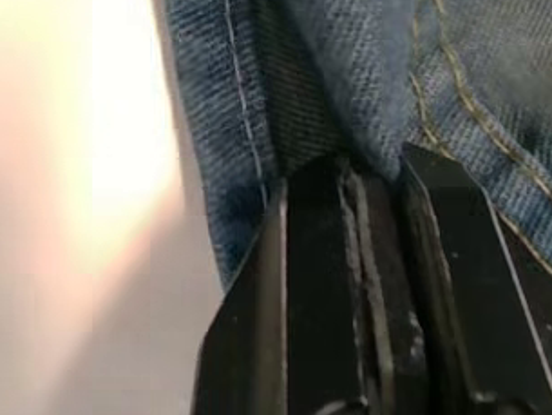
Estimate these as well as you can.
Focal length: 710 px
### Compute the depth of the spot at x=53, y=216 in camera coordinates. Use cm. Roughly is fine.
9 cm

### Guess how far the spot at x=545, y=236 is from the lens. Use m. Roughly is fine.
0.10 m

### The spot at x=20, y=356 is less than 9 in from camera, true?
Yes

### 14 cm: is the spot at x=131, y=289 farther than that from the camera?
No

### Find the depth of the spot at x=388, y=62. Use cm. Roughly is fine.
8 cm

